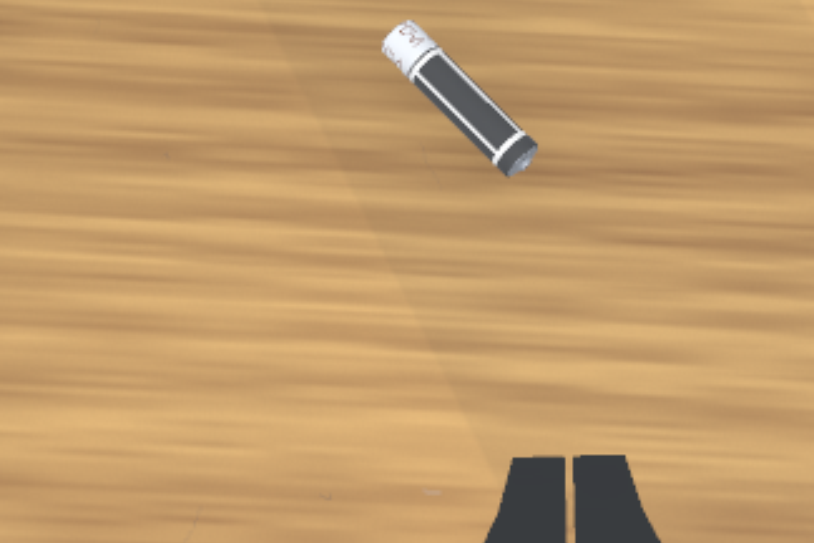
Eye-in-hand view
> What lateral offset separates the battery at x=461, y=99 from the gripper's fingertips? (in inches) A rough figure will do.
1 inch left.
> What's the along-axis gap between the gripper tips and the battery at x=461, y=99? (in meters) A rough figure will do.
0.14 meters.
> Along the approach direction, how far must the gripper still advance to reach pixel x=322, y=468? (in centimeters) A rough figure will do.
11 centimeters.
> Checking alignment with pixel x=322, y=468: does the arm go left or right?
Left.
